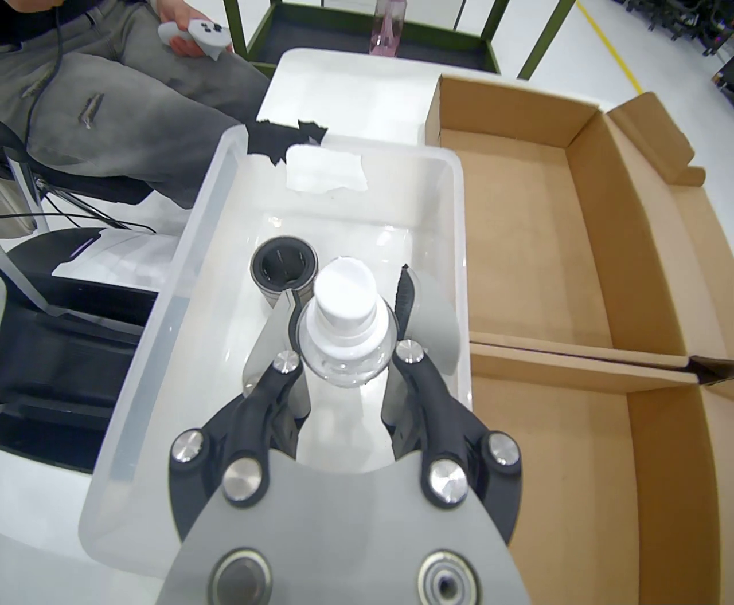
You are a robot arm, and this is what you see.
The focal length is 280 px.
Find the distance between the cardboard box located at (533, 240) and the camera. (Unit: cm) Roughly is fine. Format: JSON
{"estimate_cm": 31}

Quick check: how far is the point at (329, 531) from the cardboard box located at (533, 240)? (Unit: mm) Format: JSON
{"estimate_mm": 353}

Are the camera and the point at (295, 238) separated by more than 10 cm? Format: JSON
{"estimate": true}

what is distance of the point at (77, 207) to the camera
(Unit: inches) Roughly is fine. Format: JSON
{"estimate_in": 23}

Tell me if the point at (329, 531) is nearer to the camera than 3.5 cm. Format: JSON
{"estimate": false}

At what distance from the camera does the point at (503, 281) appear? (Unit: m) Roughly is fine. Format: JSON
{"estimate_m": 0.29}

